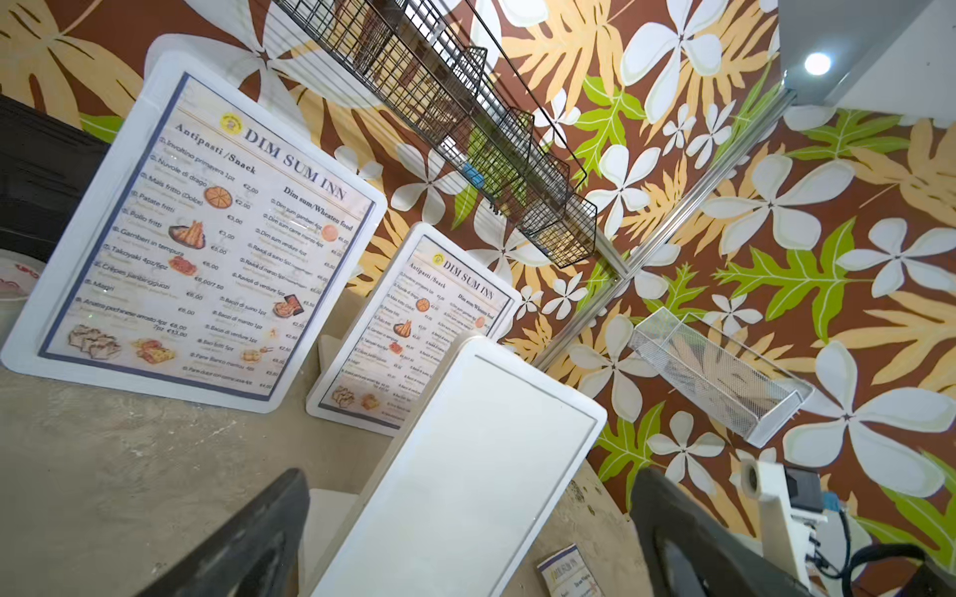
do i go right to grab the framed menus at [210, 247]? True or false? Answer: false
How much further along its pointing direction must the tool tip go to reach the level of the framed menus at [210, 247]? No need to be exact. Answer: approximately 17 centimeters
